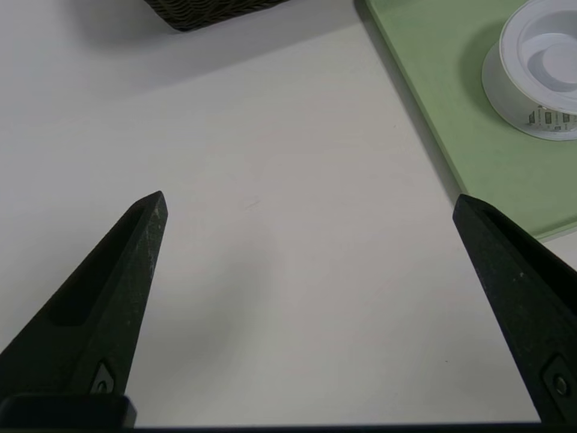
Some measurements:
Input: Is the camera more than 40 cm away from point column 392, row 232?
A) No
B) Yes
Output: A) No
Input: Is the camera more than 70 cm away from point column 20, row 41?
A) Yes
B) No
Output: B) No
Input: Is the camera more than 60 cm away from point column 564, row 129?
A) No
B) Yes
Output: A) No
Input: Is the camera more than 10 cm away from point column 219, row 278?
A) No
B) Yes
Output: B) Yes
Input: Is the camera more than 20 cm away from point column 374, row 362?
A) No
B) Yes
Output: B) Yes
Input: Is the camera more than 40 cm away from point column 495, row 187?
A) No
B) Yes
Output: A) No
